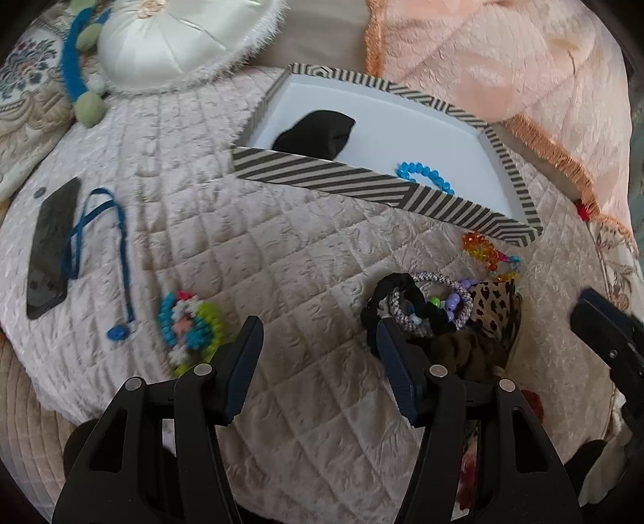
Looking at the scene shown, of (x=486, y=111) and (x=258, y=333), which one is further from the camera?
(x=486, y=111)

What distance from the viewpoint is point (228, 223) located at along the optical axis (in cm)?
18.2

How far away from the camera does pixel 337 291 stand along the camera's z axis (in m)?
0.166

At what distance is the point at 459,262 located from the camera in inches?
7.76

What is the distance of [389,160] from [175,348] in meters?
0.252

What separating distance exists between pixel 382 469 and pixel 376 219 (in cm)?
19.1

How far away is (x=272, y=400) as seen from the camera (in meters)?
0.128

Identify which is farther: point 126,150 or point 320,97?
point 320,97

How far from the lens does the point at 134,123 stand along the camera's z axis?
23.1 cm

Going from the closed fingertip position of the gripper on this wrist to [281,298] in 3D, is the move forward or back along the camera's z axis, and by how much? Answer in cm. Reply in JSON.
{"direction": "forward", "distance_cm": 2.8}

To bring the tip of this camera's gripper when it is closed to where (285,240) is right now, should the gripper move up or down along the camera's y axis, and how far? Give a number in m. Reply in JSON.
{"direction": "up", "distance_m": 0.052}

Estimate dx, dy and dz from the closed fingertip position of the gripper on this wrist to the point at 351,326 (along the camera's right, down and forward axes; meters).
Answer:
(0.021, 0.005, 0.026)

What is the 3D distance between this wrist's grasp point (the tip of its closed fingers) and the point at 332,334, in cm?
2.4

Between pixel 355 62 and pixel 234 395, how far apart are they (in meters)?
0.516

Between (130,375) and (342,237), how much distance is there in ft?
0.608

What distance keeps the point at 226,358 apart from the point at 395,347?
6.5 centimetres

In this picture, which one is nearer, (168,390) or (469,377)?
(168,390)

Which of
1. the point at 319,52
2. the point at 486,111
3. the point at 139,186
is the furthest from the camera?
the point at 319,52

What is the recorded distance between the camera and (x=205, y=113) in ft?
0.819

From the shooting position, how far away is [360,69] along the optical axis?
0.359 m

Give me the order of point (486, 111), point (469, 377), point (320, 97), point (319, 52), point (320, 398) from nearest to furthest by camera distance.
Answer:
point (469, 377)
point (320, 398)
point (320, 97)
point (486, 111)
point (319, 52)

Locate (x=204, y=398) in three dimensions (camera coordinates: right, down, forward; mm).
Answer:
(-36, 42, 64)

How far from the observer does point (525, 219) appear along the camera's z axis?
221 millimetres

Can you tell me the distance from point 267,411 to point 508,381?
0.124m

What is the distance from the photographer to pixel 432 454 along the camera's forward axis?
1.66 inches

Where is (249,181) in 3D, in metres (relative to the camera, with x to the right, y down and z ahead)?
(-0.061, -0.073, 0.204)

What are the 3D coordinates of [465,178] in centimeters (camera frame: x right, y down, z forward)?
(17.8, -10.5, 25.2)
